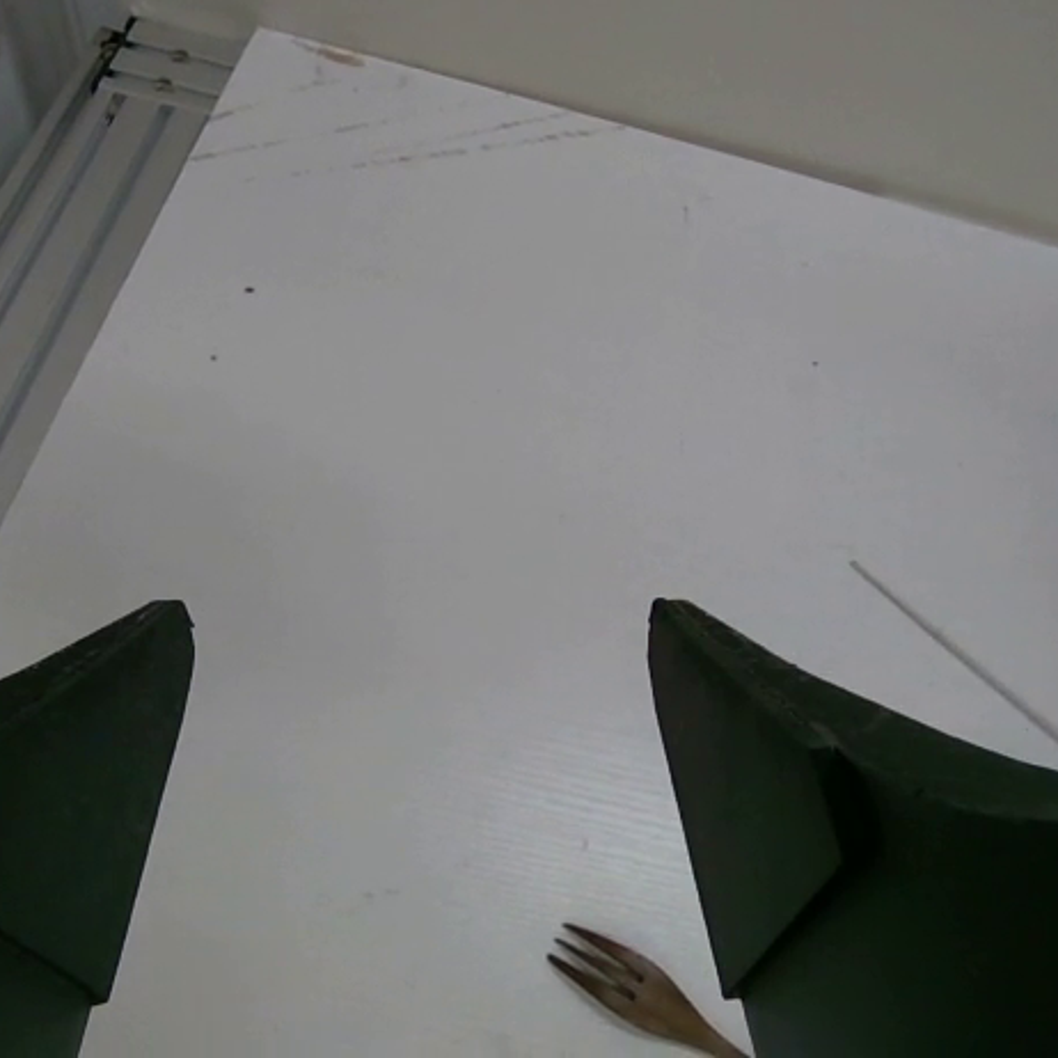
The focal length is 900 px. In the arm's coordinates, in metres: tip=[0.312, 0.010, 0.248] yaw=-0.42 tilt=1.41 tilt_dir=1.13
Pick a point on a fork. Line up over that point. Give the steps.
Fork: pixel (621, 978)
Spot straight below the gripper: (345, 855)
Error right in the image ≈ 0.110 m
Error up in the image ≈ -0.044 m
Image right, in the arm's axes = (cos(yaw), sin(yaw)) = (cos(-0.42), sin(-0.42)) = (0.913, -0.408)
Image up, in the arm's axes = (-sin(yaw), cos(yaw)) = (0.408, 0.913)
Move = error right × image right + error up × image up = 0.110 × (0.913, -0.408) + (-0.044) × (0.408, 0.913) = (0.082, -0.085) m
Goal = tip + move = (0.312, 0.010) + (0.082, -0.085) = (0.394, -0.075) m
Distance to move = √(0.082² + (-0.085)²) = 0.118 m
Lined up to begin with (within 0.02 m)? 0.118 ≥ 0.02, so no
